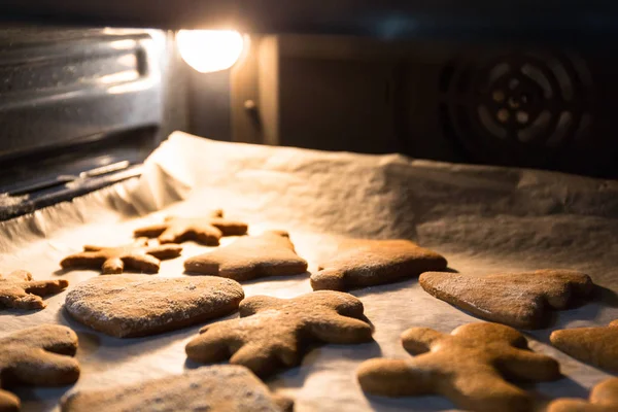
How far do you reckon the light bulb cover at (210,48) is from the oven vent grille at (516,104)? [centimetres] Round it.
27 centimetres

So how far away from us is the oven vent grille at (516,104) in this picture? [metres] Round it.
1.05 metres

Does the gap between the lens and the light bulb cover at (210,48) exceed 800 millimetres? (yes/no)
Yes

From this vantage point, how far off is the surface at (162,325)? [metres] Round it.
0.84 metres

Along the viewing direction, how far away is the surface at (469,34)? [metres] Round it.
0.69 metres

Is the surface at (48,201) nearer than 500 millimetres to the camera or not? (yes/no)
No

